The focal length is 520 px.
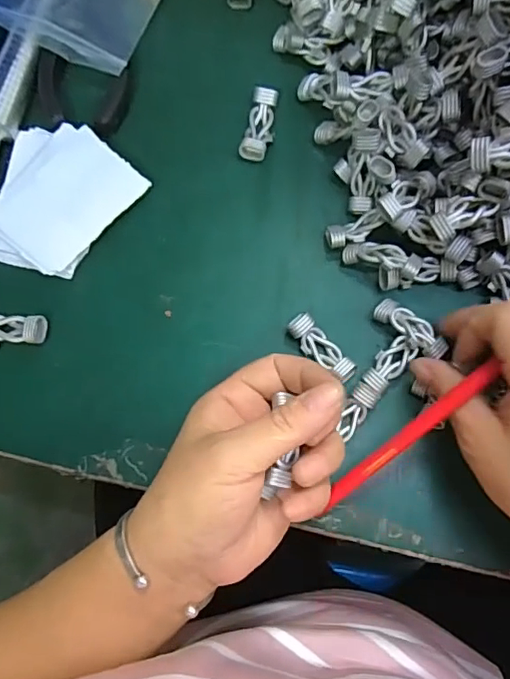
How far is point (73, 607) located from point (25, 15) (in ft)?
1.08

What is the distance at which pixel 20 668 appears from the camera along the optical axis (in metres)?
0.21

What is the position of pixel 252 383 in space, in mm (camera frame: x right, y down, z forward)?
(-1, 22, 248)

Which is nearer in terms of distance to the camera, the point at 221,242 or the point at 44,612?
the point at 44,612

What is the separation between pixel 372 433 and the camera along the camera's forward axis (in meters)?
0.29

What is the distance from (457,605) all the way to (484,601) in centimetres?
2.7

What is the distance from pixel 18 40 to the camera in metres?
0.33

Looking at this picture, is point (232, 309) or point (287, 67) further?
point (287, 67)

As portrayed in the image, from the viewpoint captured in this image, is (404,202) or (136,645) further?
(404,202)

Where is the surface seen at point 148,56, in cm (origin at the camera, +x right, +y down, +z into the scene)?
(-6.4, -17.1, 34.5)

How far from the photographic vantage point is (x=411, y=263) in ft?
0.95

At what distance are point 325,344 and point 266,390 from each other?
0.06m

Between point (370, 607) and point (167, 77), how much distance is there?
0.38 m

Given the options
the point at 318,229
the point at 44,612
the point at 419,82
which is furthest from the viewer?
the point at 318,229

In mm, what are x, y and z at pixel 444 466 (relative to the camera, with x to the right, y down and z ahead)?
(107, 72, 279)

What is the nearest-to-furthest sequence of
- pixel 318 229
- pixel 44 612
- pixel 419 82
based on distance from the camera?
pixel 44 612 < pixel 419 82 < pixel 318 229

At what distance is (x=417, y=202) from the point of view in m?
0.29

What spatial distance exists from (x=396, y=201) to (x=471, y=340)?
3.54 inches

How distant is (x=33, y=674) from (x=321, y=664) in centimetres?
13.4

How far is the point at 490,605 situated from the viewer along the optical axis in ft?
1.57

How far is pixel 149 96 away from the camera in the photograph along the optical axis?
1.116 feet

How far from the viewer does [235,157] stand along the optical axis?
12.95 inches

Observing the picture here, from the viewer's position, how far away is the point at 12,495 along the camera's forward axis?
1.02 metres
